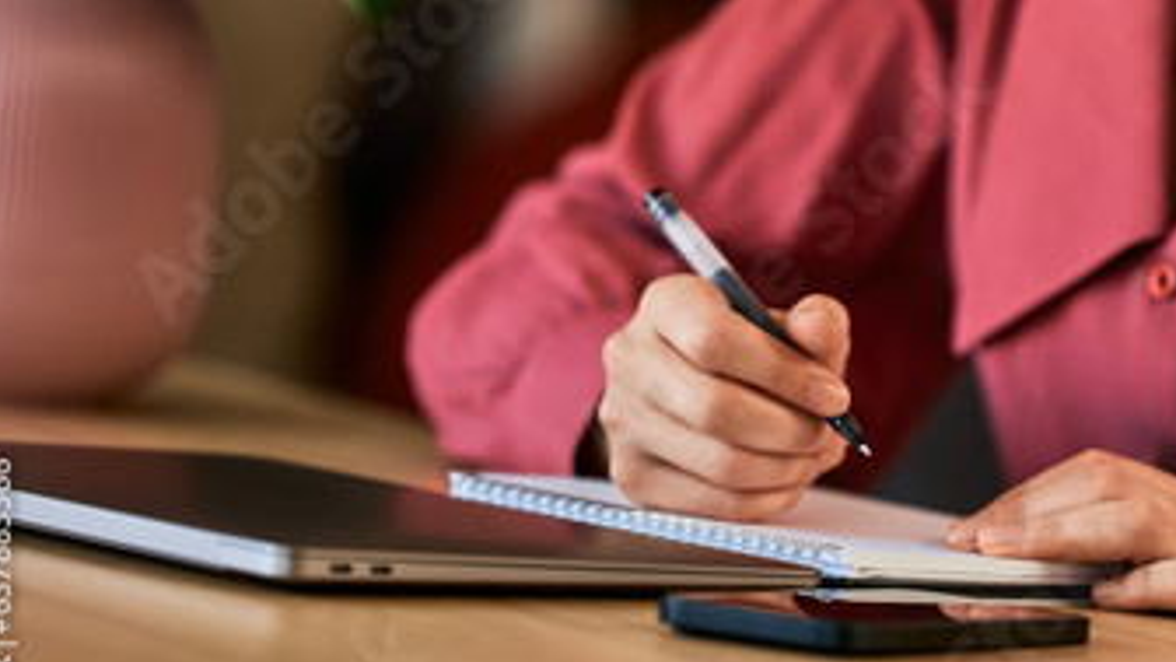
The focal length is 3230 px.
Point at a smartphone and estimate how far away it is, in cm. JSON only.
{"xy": [873, 625], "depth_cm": 101.4}
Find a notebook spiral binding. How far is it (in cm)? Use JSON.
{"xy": [656, 523], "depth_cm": 119.2}
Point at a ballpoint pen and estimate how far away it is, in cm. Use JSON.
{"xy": [733, 288], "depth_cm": 123.3}
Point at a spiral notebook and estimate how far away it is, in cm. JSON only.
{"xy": [796, 537], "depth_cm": 114.7}
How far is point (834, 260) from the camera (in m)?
1.623
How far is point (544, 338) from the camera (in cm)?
149.9
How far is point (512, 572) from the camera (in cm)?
105.8
